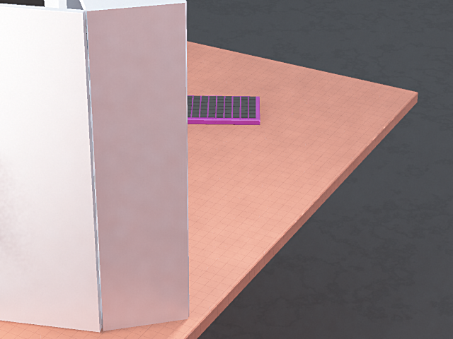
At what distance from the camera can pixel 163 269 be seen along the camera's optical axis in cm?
210.6

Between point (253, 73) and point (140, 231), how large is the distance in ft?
3.653

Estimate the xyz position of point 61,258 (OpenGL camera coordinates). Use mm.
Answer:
(-280, -150, -2067)

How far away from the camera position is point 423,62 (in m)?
4.749

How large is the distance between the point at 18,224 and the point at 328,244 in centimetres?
168.0

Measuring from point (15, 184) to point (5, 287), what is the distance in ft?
0.700

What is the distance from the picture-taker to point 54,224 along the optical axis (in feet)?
6.683

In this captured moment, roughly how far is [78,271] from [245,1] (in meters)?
3.369

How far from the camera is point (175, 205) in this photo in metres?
2.050

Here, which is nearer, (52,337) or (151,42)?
(151,42)

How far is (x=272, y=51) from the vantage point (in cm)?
482.8

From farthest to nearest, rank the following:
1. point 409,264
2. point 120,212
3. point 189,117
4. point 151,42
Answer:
point 409,264
point 189,117
point 120,212
point 151,42

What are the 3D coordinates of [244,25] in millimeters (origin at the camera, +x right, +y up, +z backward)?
(75, 601, -5070)

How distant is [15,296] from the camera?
212.6cm

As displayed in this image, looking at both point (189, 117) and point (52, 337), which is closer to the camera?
point (52, 337)

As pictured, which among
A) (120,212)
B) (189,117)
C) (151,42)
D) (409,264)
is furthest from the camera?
(409,264)

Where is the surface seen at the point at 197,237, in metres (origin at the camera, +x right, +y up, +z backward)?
(-0.058, -0.135, -2.408)

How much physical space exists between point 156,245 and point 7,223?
0.253 m

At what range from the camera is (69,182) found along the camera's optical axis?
78.39 inches

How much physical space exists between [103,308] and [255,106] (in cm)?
91.7

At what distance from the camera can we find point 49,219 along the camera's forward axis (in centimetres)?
203.4

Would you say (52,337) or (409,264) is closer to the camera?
(52,337)

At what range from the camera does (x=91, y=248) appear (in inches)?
80.57
